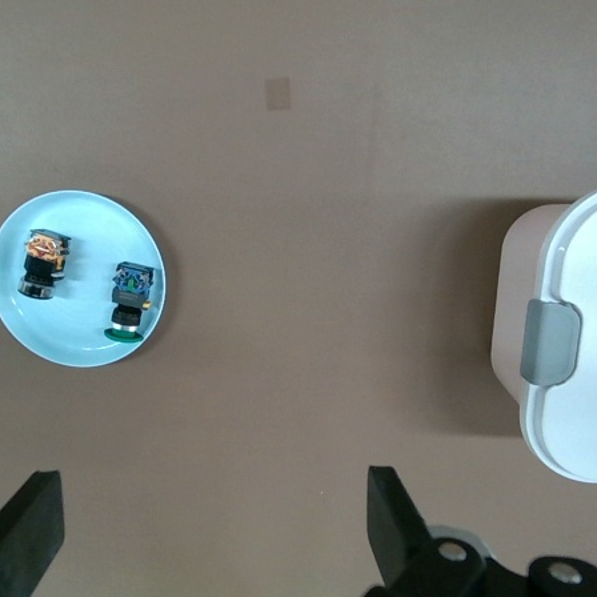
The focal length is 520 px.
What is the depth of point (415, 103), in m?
0.498
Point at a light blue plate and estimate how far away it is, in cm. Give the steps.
Location: (64, 327)
Edges: (76, 191), (76, 365)
Apparent size = 365 − 191 = 174 px
Real size ≈ 18.4 cm
Distance = focal length × real size / apparent size = 520 × 18.4 / 174 = 55.0 cm
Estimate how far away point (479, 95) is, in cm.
49.4
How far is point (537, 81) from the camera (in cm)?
48.9
